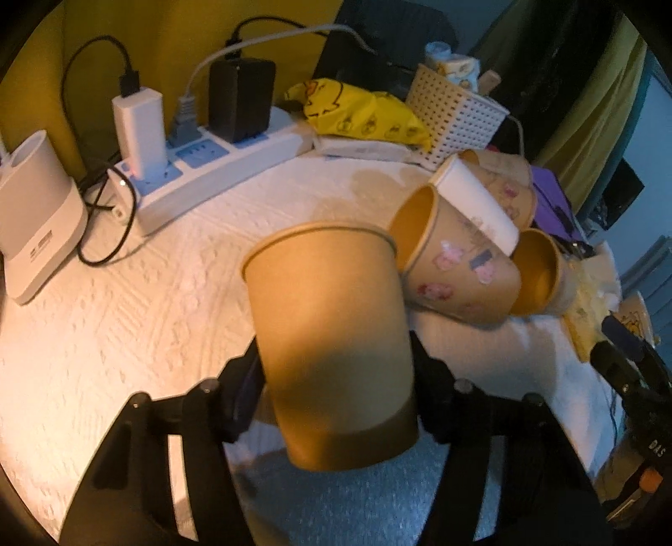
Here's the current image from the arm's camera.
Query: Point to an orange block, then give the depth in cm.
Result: I can't spot any orange block.
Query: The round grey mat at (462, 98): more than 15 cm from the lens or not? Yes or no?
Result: I can't spot any round grey mat.
Query: Please determine how far apart the plain brown cup at (327, 336) and the spot at (356, 353) are. Report lengths in cm. Answer in a sentence.
Result: Between the plain brown cup at (327, 336) and the spot at (356, 353), the distance is 1.0 cm.
